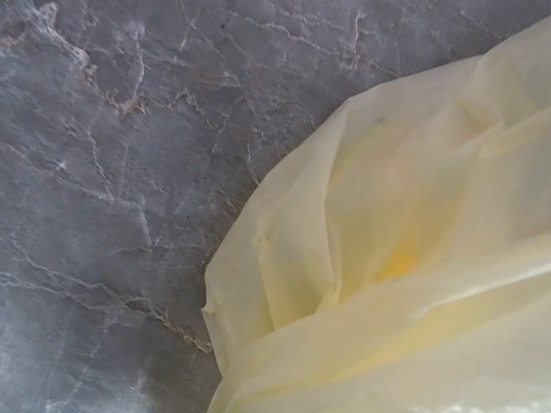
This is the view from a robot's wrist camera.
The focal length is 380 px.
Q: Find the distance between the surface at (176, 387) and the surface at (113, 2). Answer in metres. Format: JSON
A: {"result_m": 0.120}
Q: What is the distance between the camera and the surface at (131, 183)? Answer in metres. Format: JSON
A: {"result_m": 0.120}
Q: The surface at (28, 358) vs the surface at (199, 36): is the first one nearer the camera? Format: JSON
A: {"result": true}
